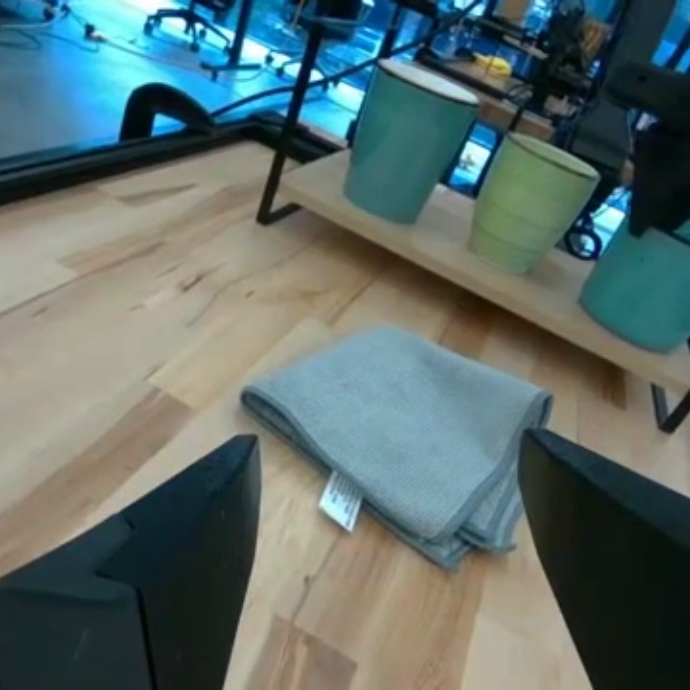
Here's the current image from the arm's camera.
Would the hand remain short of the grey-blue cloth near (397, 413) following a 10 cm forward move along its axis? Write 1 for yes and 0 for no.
1
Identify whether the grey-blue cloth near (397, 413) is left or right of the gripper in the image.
right
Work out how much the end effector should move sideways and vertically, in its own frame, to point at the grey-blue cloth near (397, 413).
3.0 cm to the right, 11.1 cm down
